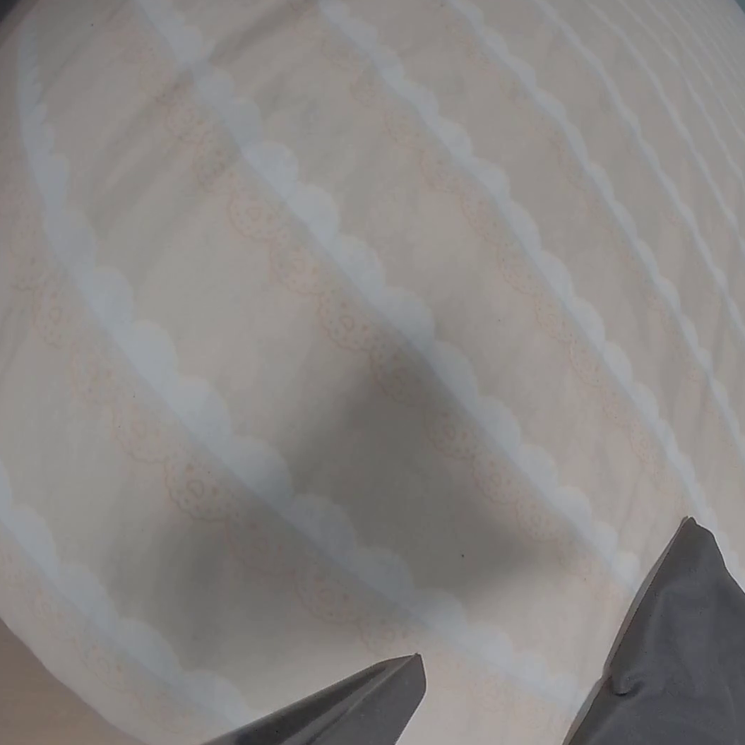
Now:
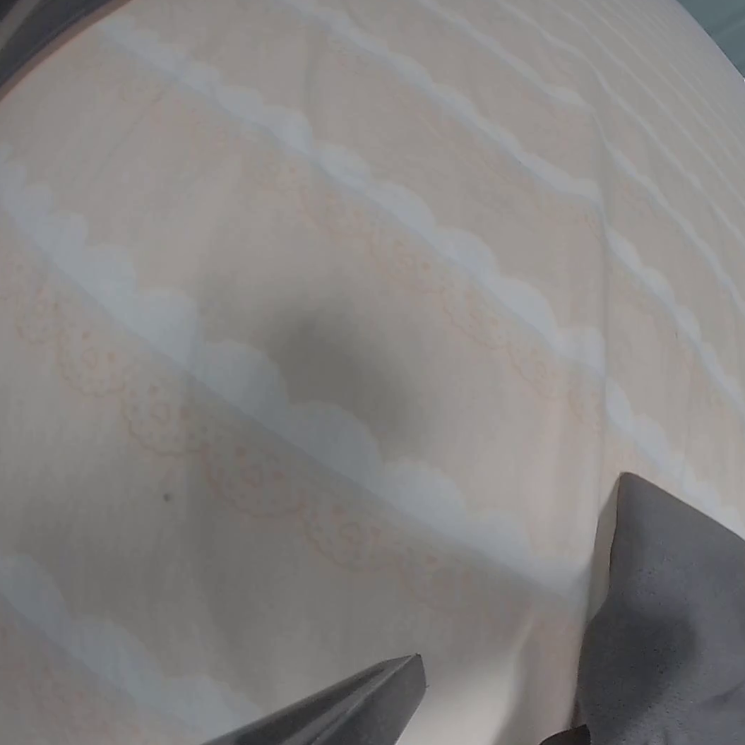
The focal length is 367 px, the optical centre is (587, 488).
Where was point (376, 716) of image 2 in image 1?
on the gripper
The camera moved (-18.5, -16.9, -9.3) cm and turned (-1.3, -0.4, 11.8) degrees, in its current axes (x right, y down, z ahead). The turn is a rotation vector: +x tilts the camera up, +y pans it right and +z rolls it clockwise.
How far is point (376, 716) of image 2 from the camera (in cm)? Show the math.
Same point in image 1: it moves with the camera, so can't triangulate
Estimated depth: about 6.6 cm
